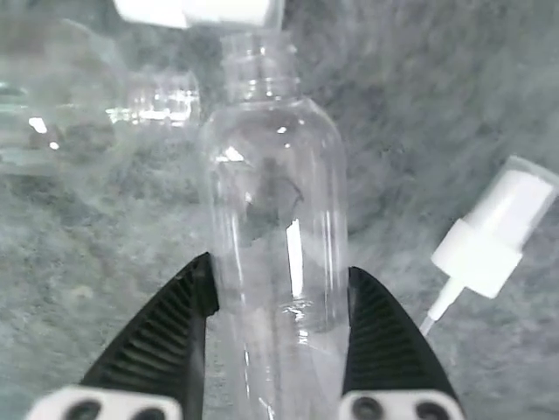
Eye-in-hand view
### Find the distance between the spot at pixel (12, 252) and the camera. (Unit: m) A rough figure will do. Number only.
0.15

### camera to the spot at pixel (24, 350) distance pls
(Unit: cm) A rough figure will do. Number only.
17

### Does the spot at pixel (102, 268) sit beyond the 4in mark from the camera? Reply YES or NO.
YES

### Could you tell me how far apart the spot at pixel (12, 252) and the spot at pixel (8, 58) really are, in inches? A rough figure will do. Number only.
3

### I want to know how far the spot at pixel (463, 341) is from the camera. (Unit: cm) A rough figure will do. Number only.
16

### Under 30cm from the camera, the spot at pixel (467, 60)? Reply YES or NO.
YES

